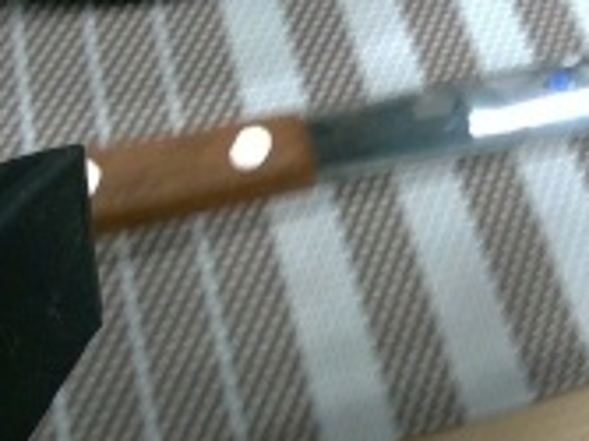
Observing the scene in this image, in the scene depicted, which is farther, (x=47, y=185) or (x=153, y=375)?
(x=153, y=375)

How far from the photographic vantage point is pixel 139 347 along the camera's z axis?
127 mm

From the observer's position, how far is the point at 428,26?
0.480 ft

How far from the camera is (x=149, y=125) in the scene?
0.459 feet

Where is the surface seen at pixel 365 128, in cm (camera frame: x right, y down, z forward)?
(1.3, -1.6, 13.6)

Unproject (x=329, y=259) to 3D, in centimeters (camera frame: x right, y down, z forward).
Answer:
(0.6, 0.6, 13.1)

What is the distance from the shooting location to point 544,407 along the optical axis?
0.405ft

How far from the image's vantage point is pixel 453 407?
123 millimetres

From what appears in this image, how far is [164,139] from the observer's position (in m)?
0.127

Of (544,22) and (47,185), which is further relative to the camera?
(544,22)

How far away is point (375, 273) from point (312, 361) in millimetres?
18

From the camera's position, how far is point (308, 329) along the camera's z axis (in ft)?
0.419

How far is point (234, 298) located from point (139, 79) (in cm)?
4.5

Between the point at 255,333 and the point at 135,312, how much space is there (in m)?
0.020

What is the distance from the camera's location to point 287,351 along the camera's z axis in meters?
0.127

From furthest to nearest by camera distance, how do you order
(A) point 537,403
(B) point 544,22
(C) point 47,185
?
(B) point 544,22
(A) point 537,403
(C) point 47,185

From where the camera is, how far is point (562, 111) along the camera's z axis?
13.7 centimetres

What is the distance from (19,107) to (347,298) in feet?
0.223

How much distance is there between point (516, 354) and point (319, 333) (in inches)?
1.29

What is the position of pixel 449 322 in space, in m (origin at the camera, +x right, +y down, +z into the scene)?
(0.026, 0.017, 0.128)

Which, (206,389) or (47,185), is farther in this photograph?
(206,389)

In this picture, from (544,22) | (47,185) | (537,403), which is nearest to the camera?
(47,185)
